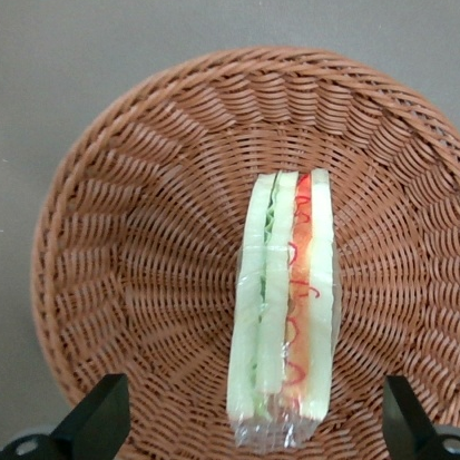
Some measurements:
The TCP must translate sideways to align with the sandwich, by 1 centimeter right.
In the gripper's forward direction, the gap from the tips to the sandwich measures 6 centimeters.
